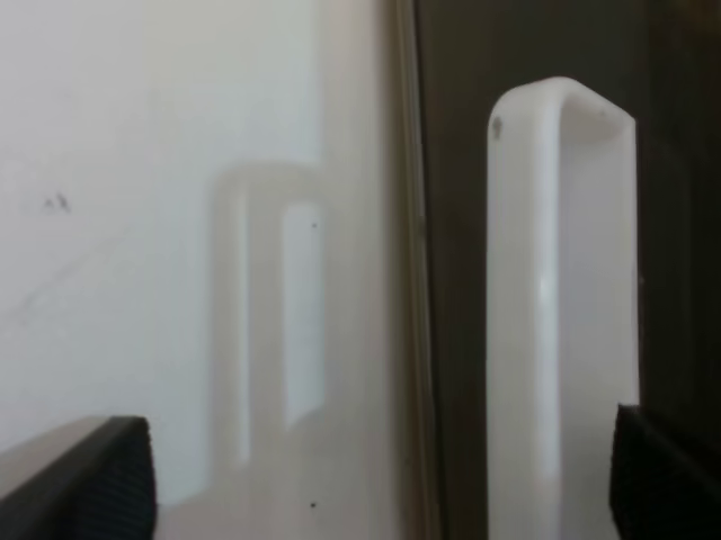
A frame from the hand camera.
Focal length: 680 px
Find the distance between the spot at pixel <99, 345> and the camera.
120 mm
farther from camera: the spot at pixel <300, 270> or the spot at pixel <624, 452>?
The spot at pixel <300, 270>
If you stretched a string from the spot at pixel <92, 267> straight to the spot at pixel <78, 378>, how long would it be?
19 mm
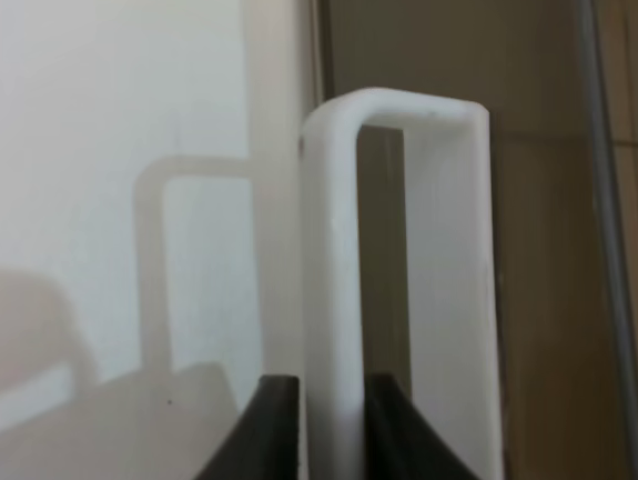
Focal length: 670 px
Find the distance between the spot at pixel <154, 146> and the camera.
160 mm
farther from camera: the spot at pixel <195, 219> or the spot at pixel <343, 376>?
The spot at pixel <195, 219>
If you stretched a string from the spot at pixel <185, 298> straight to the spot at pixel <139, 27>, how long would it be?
65 mm
